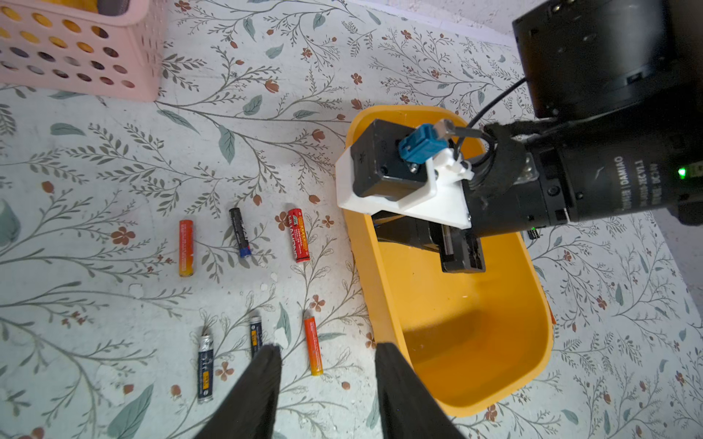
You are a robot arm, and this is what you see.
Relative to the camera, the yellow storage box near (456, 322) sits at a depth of 26 centimetres.
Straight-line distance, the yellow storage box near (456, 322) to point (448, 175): 19 centimetres.
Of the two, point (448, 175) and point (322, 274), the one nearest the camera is point (448, 175).
